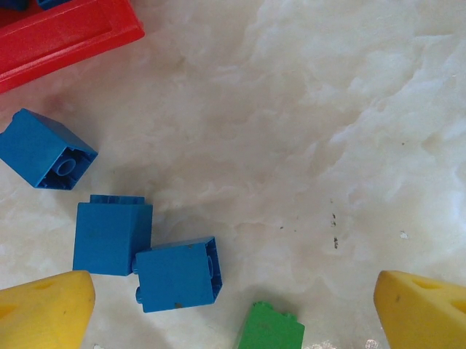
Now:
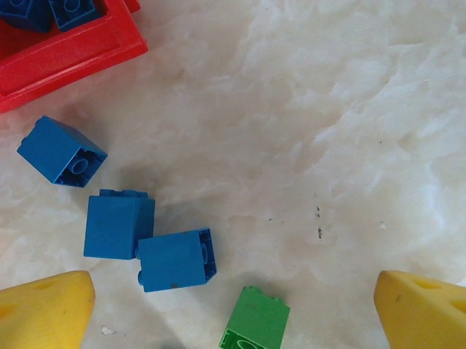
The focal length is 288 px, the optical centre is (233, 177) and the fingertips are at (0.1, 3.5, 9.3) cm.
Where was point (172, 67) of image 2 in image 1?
[172, 55]
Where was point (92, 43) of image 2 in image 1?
[79, 24]
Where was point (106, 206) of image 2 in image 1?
[98, 215]
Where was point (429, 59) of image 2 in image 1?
[457, 52]
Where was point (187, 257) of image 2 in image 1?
[192, 272]
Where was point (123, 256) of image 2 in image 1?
[118, 271]
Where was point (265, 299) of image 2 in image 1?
[277, 316]
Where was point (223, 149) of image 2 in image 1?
[229, 149]
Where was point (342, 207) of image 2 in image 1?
[360, 215]
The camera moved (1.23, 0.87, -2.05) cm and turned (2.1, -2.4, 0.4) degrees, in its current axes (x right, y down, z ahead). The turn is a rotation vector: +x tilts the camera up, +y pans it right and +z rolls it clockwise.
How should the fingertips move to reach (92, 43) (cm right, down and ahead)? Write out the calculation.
In image 1: (79, 24)
Lens distortion: small
Without the rotation = (79, 24) rotated by (-2.1, 2.4, -0.4) degrees = (96, 41)
Shift in x = 96 − 92 = 4 px, too small to triangulate
Depth ≈ 18.7 cm
Right of the camera ≈ -9.3 cm
Down from the camera ≈ -8.9 cm
From the fingertips = (right, down, depth) − fingertips = (-9.3, -8.9, 18.7) − (0.1, 3.5, 9.3) = (-9.4, -12.4, 9.4) cm
Between the fingers? no
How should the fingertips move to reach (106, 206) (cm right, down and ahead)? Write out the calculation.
In image 1: (98, 215)
Lens distortion: small
Without the rotation = (98, 215) rotated by (-2.1, 2.4, -0.4) degrees = (112, 226)
Shift in y = 226 − 206 = 20 px
Pixels from centre = 226 − 177 = 49 px
Depth = (focal length × move down − pixels from centre × move ahead) ÷ shift = (288 × 0.87 − 49 × (-2.05)) ÷ 20 = (250.56 − (-100.45)) ÷ 20 = 351.01 ÷ 20 = 17.6 cm
Right of the camera = (x − centre x) × depth ÷ focal length = (106 − 233) × 17.6 ÷ 288 = -7.8 cm
Down from the camera = (y − centre y) × depth ÷ focal length = (206 − 177) × 17.6 ÷ 288 = 1.8 cm
From the fingertips = (right, down, depth) − fingertips = (-7.8, 1.8, 17.6) − (0.1, 3.5, 9.3) = (-7.9, -1.7, 8.3) cm
Between the fingers? no
